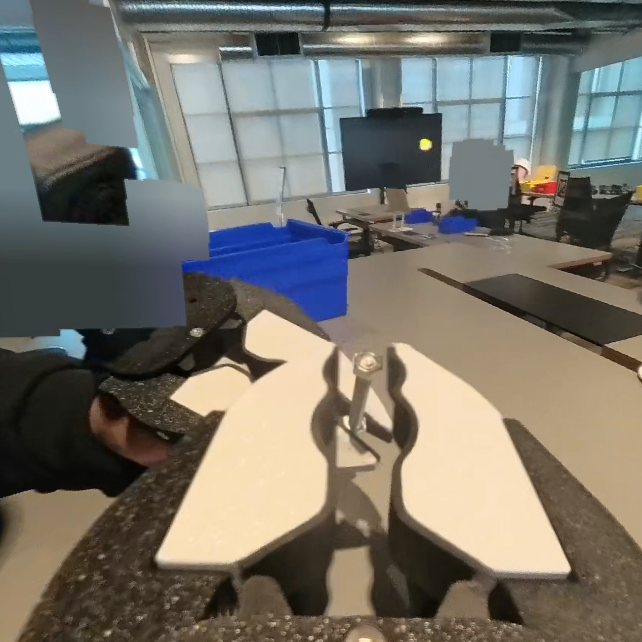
Can you tell how far the spot at (x=431, y=380) is from the camera, in centimetres?
10.1
Estimate the camera's range to the spot at (x=430, y=3). In centimetres, please.
504.9
From the camera, how far is the spot at (x=192, y=444), in centimetres?
8.4
I'd like the distance from the camera to the spot at (x=566, y=568). In centimetres, please.
5.3
Depth estimate for the spot at (x=405, y=280), please. In centimetres, please.
64.5
